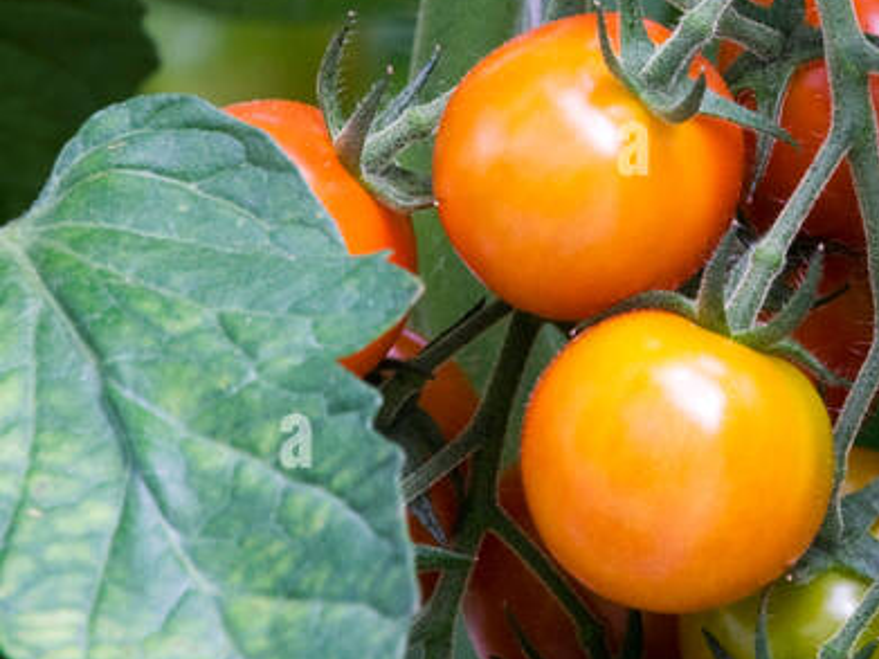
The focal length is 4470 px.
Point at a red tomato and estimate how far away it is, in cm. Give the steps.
Location: (576, 178)
Opposite edges: (441, 115), (718, 237)
Span in pixels = √((718 - 441)² + (237 - 115)²) = 303 px
True span ≈ 3.0 cm
Depth = focal length · true span / span in pixels = 4470 · 3.0 / 303 = 44.3 cm
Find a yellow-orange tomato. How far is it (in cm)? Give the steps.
Location: (673, 462)
Opposite edges: (529, 405), (823, 516)
Span in pixels = √((823 - 529)² + (516 - 405)²) = 314 px
True span ≈ 3.1 cm
Depth = focal length · true span / span in pixels = 4470 · 3.1 / 314 = 44.1 cm
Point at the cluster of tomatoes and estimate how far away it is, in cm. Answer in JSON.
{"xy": [729, 597], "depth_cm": 45.5}
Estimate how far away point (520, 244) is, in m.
0.451
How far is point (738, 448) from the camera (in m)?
0.443
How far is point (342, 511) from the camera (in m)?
0.432
